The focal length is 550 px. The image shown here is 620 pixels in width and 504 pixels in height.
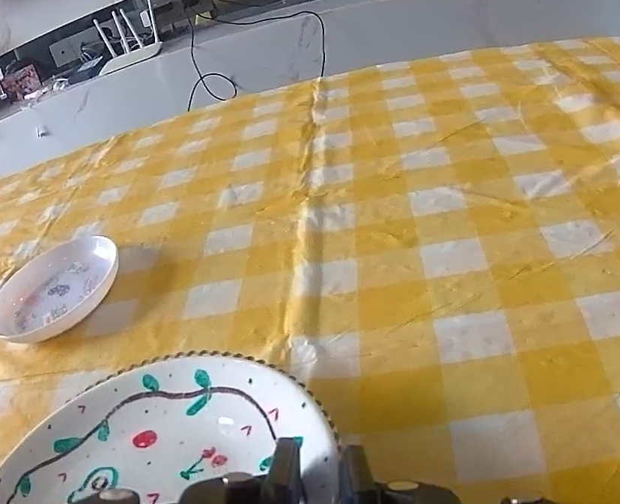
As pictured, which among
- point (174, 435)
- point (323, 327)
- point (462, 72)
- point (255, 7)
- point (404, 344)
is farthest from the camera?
point (255, 7)

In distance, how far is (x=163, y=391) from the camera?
19.7 cm

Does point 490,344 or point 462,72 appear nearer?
point 490,344

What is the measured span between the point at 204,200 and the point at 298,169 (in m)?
0.069

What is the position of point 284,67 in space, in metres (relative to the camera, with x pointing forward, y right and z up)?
(1.534, -0.071, 0.526)

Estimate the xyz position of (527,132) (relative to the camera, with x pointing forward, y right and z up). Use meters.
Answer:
(0.366, 0.150, 0.087)

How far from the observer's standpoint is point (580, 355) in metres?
0.201

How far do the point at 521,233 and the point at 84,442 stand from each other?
0.225 metres

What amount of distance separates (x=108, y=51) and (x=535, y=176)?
1.701 metres

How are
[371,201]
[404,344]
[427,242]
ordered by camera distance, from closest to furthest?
[404,344]
[427,242]
[371,201]

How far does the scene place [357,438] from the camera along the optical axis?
0.649 feet

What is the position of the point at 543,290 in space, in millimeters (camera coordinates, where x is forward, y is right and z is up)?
(236, 104, -16)

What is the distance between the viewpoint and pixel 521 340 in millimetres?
216

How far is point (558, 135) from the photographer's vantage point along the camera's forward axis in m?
0.353

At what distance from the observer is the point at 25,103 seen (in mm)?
1656

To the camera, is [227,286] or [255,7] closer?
[227,286]

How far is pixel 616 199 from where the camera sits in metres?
0.279

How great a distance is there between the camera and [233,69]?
5.038 feet

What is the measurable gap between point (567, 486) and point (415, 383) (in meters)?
0.073

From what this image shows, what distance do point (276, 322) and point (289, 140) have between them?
218 millimetres

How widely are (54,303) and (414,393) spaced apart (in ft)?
0.768

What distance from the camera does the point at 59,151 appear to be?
1.657 meters

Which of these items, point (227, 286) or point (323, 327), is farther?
point (227, 286)
